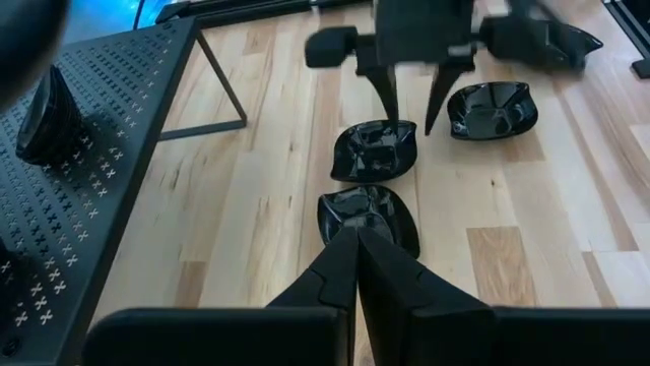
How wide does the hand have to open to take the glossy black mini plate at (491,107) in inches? Approx. 3.4 inches
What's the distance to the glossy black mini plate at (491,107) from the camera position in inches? Approx. 14.2 inches
